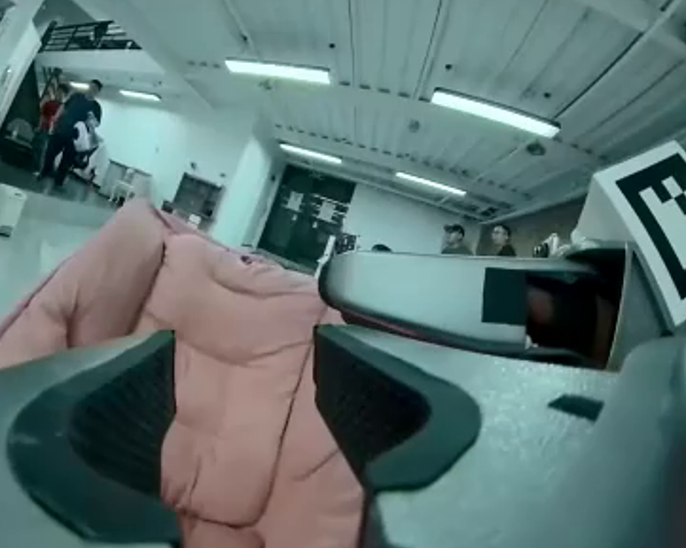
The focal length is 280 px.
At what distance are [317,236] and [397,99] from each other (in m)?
3.009

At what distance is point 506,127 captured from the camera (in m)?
3.102

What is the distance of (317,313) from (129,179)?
509.9cm

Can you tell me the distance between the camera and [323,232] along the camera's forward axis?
5528 mm

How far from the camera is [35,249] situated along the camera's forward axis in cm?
151.2

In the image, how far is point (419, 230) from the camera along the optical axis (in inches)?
228.88

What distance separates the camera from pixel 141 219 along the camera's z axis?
0.478 meters

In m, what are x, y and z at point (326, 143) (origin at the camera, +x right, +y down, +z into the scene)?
(-0.199, -2.354, 4.936)

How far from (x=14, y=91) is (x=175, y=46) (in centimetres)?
265.9

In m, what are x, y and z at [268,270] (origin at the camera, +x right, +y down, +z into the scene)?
(-0.151, -0.004, 0.588)

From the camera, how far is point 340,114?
391.7 cm

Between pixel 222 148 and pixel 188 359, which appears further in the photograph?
pixel 222 148

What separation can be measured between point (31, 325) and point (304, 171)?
5.523 metres

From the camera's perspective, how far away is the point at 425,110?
3220 mm

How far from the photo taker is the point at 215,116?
388.2 centimetres

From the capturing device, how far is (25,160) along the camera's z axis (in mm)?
2316

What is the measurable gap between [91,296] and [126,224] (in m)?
0.165

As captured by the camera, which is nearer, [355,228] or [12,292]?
[12,292]

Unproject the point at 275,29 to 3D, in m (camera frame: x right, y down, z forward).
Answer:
(-0.524, -2.465, 2.190)

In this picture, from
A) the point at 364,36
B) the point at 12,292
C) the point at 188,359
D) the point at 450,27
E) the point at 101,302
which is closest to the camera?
the point at 101,302

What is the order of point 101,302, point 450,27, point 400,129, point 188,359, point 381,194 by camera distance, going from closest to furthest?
point 101,302, point 188,359, point 450,27, point 400,129, point 381,194

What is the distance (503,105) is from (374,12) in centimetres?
137.5

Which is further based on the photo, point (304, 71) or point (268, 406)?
point (304, 71)
